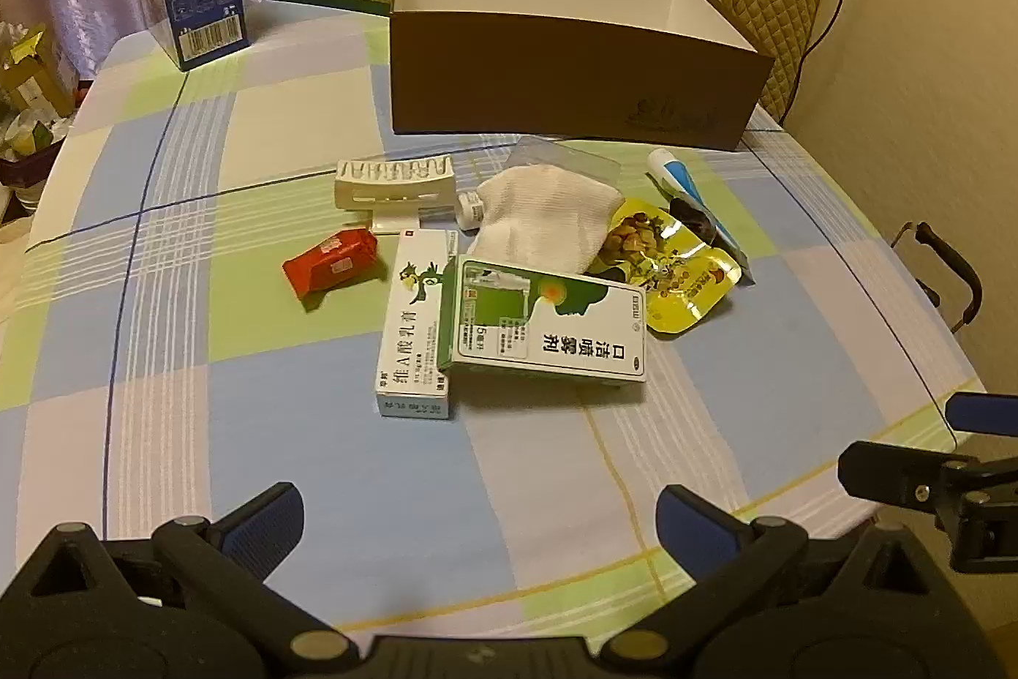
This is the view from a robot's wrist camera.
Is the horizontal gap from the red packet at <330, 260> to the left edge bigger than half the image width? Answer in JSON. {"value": "no"}
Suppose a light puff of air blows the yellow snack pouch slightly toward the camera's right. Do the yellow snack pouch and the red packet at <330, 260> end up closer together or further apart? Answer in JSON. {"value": "further apart"}
